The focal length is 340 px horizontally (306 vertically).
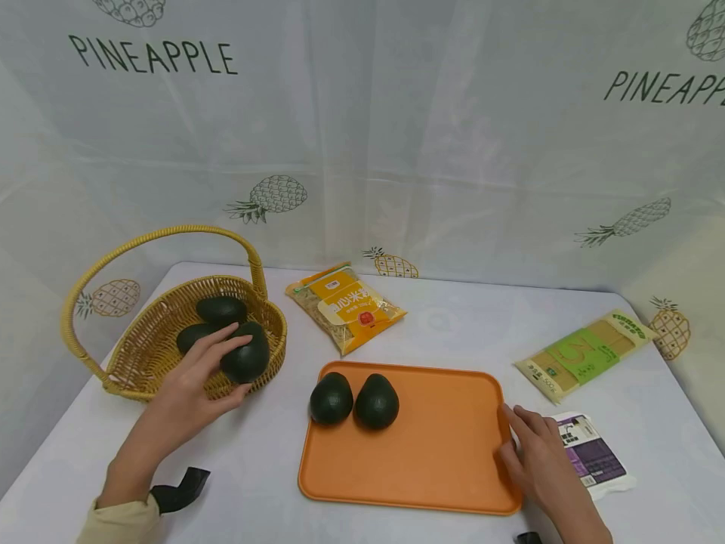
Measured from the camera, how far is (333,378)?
0.545 metres

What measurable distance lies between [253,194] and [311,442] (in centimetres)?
44.1

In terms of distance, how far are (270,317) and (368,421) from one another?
0.256 metres

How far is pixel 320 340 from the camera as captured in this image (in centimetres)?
63.3

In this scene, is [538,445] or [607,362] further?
[607,362]

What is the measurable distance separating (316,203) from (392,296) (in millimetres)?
272

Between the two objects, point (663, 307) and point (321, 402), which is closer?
point (321, 402)

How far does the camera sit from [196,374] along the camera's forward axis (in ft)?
1.262

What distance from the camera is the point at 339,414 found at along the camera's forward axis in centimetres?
50.4

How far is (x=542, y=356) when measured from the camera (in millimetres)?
594

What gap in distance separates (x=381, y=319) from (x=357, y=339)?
0.204 ft

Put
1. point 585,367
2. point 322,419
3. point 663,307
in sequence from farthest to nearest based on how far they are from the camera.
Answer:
1. point 663,307
2. point 585,367
3. point 322,419

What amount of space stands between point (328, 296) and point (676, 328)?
0.662m

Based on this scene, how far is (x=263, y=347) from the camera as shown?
17.37 inches

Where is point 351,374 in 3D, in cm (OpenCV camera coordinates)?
(-1.8, 18.4, 55.8)

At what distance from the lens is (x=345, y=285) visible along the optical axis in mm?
682

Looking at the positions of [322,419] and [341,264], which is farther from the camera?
[341,264]

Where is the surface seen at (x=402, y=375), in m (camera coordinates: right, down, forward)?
(0.066, 0.188, 0.561)

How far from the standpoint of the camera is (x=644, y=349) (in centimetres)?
61.3

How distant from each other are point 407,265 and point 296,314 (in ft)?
0.845

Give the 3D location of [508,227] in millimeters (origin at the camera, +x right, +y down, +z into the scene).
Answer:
(254, -87, 588)

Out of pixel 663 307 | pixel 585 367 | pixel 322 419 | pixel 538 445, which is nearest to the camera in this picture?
pixel 538 445

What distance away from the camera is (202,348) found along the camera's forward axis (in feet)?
1.370
